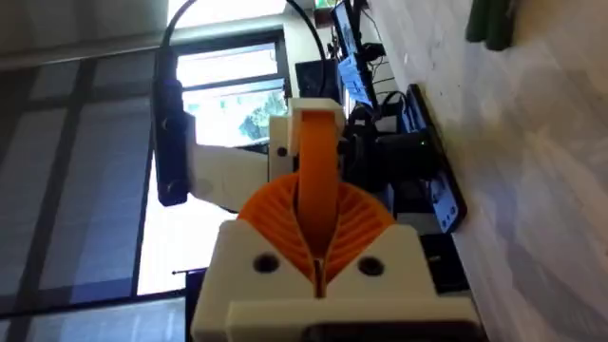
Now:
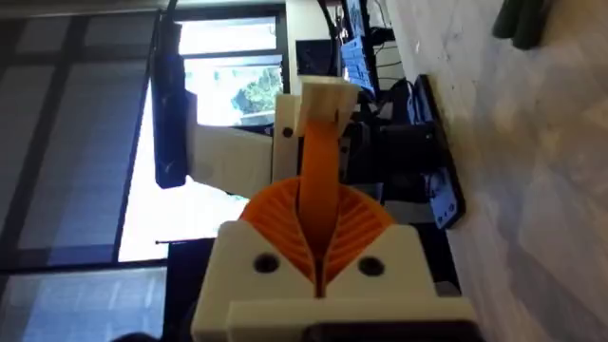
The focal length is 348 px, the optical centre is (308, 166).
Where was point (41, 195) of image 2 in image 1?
[59, 234]
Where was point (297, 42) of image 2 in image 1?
[297, 65]
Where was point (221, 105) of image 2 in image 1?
[229, 133]
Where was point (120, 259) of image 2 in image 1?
[139, 292]
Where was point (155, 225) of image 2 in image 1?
[171, 255]
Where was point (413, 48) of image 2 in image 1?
[402, 60]
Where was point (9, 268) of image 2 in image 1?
[32, 309]
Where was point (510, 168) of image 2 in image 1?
[501, 167]
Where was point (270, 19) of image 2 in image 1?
[269, 45]
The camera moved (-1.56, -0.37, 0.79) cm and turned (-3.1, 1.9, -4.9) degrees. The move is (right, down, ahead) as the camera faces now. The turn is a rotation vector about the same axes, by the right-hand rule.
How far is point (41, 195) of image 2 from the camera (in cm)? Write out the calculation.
Same point in image 1: (59, 234)
Lens distortion: small
Corrected for the turn = (59, 234) rotated by (3.1, -1.9, 4.9) degrees = (39, 194)
Parallax in x = 39 - 41 = -2 px, too small to triangulate
Depth by eye: about 223.8 cm
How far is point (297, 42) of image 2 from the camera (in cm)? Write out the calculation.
Same point in image 1: (297, 65)
Lens distortion: small
Corrected for the turn = (297, 65) rotated by (3.1, -1.9, 4.9) degrees = (295, 43)
Parallax in x = 295 - 297 = -2 px, too small to triangulate
Depth by eye: about 181.0 cm
